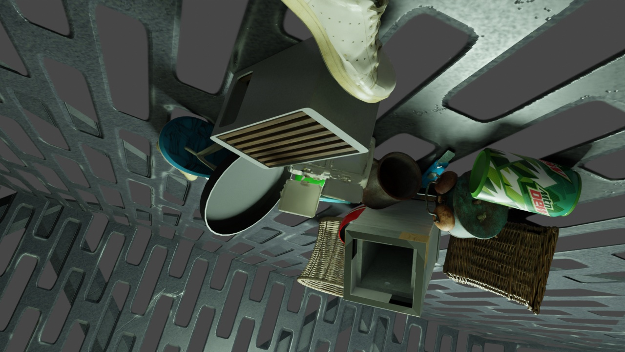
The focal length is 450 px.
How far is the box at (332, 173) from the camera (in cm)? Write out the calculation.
Edge pixels: (278, 200), (371, 168)
Real size ≈ 16.4 cm
Size in pixels = √((371 - 278)² + (200 - 168)²) = 98 px
Distance = focal length × real size / size in pixels = 450 × 16.4 / 98 = 75.3 cm
